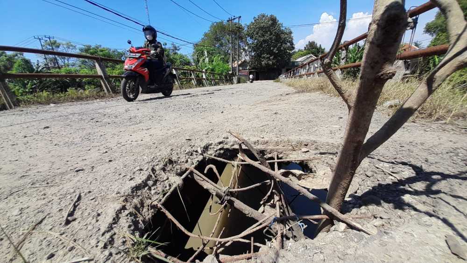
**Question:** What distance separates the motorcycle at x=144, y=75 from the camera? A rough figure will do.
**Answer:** roughly 4.6 m

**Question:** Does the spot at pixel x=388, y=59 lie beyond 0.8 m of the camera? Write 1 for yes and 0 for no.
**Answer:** 1

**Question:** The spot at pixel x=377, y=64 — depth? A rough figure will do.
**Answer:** roughly 1.3 m

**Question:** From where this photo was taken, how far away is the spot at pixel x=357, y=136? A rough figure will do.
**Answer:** roughly 1.5 m

